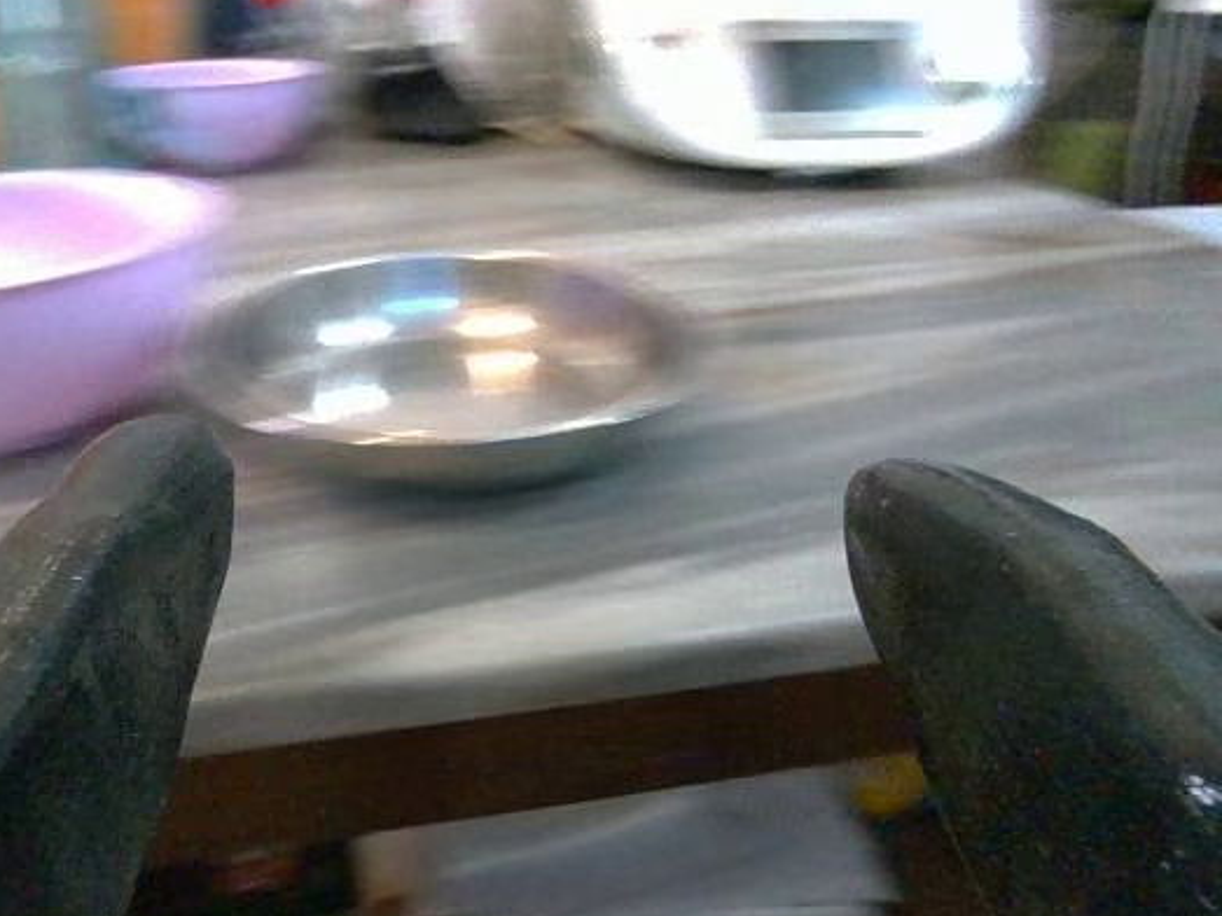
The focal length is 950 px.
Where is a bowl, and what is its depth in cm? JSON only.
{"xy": [414, 368], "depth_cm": 32.5}
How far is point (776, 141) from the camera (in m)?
0.578
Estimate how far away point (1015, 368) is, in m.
0.350
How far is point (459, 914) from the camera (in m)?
0.663
